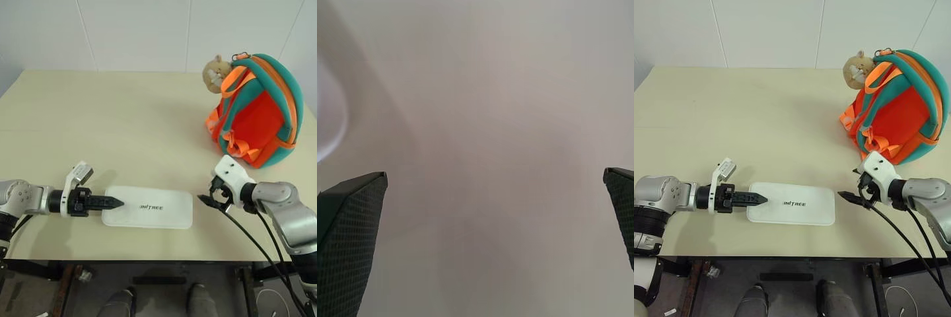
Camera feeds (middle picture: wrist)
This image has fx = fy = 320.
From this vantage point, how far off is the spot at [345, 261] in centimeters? 7.0 cm
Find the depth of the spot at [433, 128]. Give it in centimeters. 12.4 cm
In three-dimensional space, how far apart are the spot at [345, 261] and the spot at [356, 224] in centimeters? 0.9 cm
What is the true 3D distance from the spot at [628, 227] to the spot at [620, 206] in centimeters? 0.7 cm
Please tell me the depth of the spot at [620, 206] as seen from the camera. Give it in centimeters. 9.3 cm
